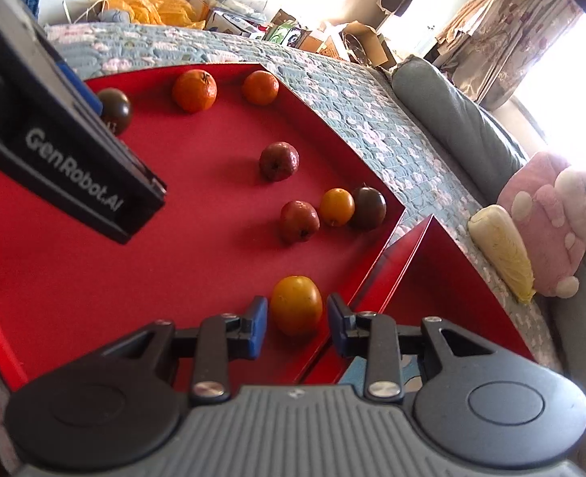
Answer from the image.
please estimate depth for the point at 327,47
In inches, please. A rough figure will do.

63 in

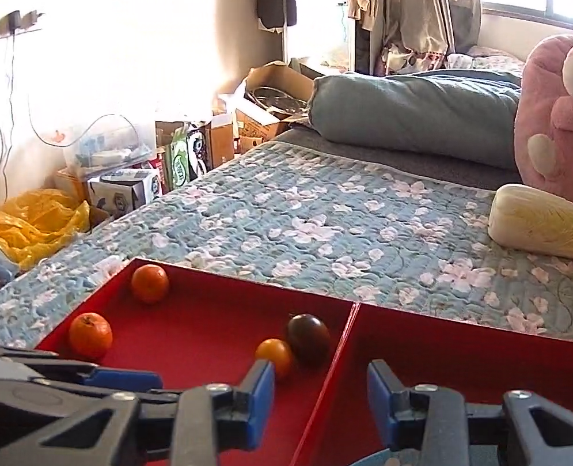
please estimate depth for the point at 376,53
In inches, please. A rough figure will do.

86 in

